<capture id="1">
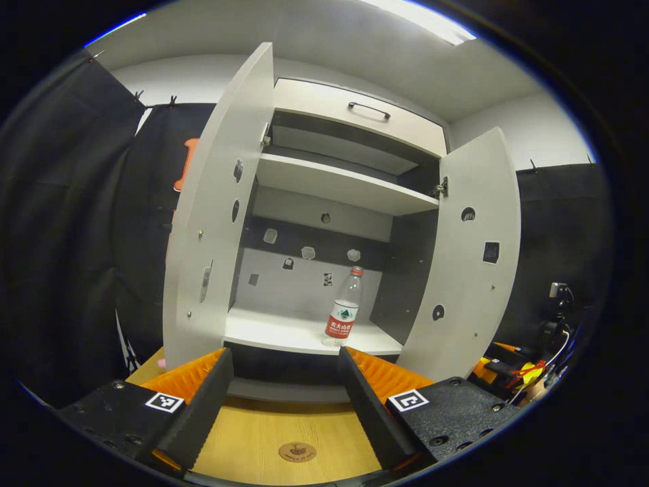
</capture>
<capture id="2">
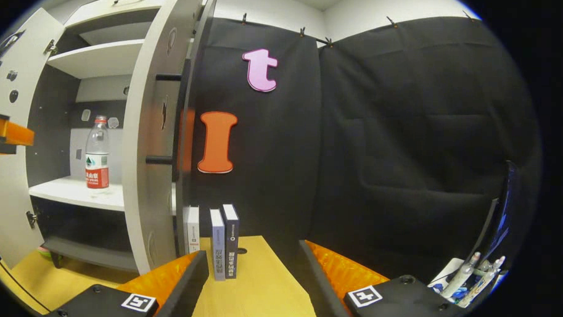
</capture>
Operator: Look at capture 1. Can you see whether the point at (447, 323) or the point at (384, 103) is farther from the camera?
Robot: The point at (384, 103)
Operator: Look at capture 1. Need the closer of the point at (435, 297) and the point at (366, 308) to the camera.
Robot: The point at (435, 297)
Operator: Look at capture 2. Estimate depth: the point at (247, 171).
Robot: 86.8 cm
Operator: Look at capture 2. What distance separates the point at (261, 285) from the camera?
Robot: 52.9 cm
